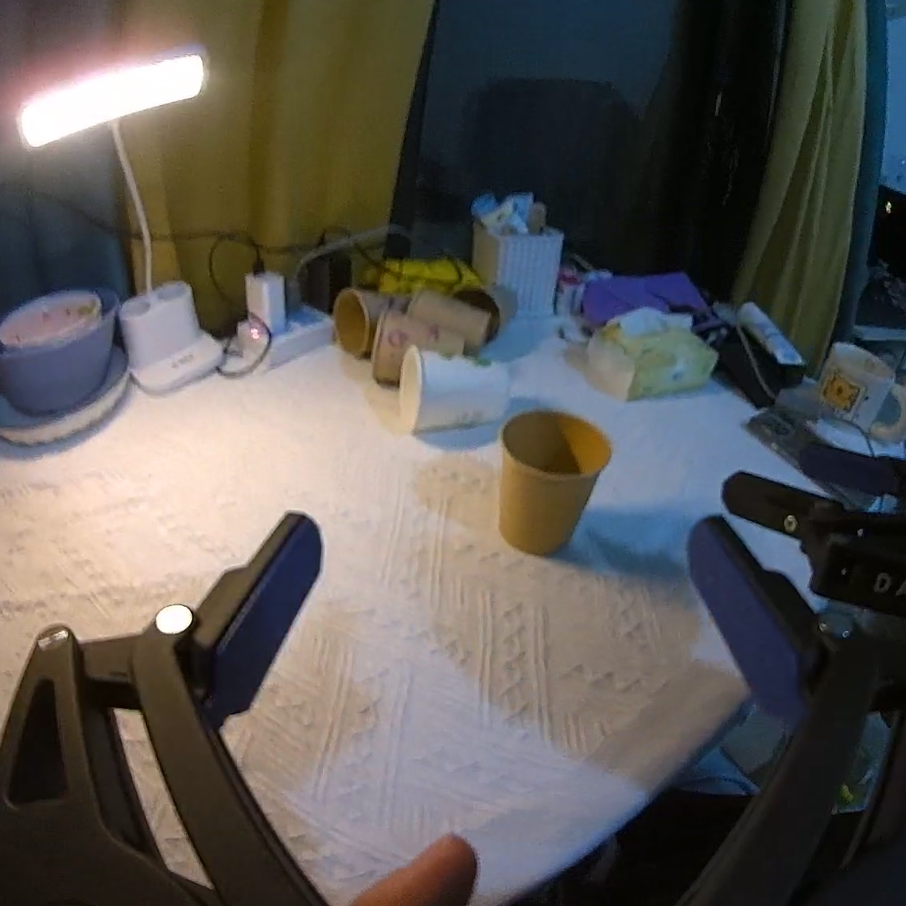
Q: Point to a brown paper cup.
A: column 550, row 482
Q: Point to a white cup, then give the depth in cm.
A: column 455, row 390, 39.3 cm
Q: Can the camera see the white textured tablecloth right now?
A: yes
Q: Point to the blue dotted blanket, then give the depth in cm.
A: I can't see the blue dotted blanket here.
